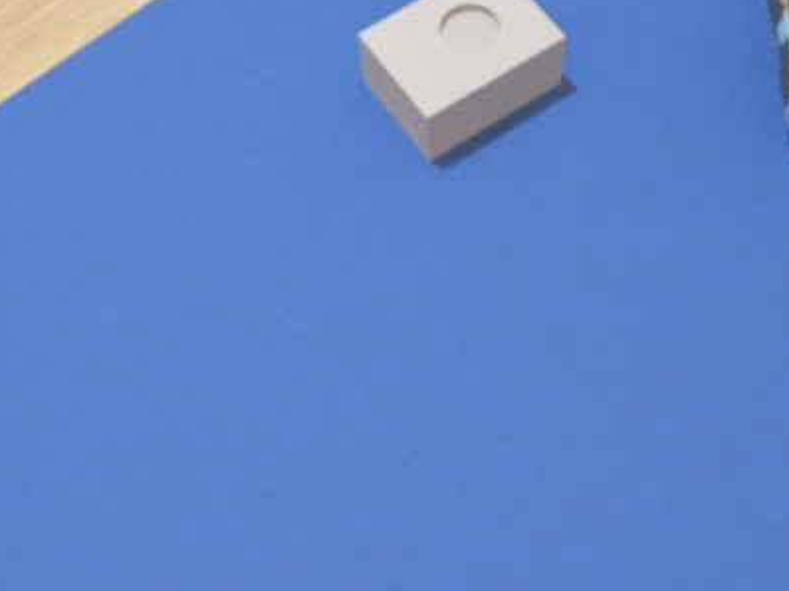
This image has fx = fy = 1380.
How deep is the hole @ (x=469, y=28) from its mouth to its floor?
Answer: ~0.6 centimetres
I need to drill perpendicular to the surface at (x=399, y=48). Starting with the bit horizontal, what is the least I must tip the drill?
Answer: ~90°
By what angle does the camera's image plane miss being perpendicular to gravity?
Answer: ~27°
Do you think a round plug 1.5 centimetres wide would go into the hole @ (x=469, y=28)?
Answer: yep
